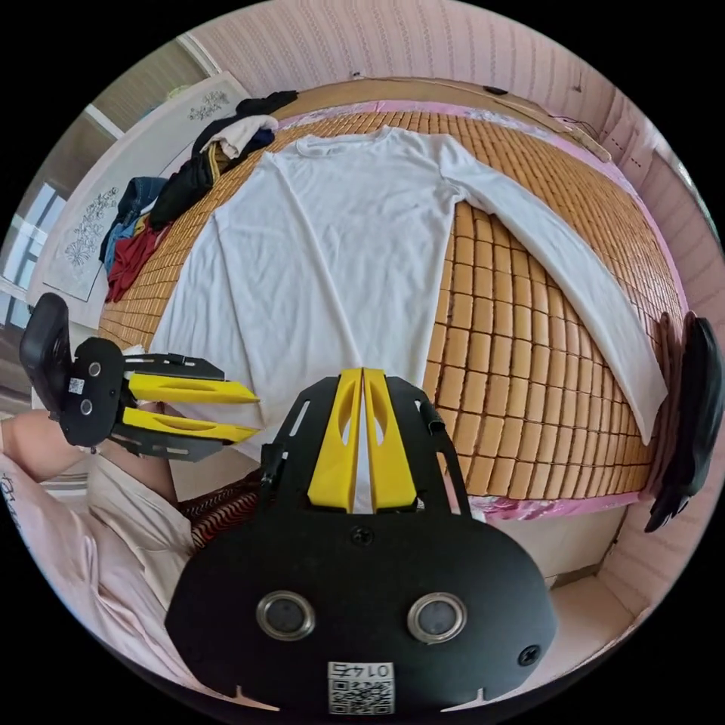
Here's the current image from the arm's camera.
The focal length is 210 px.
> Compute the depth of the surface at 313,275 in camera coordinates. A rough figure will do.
9 inches
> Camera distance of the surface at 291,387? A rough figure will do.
9 inches
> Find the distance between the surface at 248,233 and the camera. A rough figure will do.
11 inches
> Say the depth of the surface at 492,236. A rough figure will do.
8 inches
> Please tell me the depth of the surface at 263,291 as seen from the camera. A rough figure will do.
10 inches
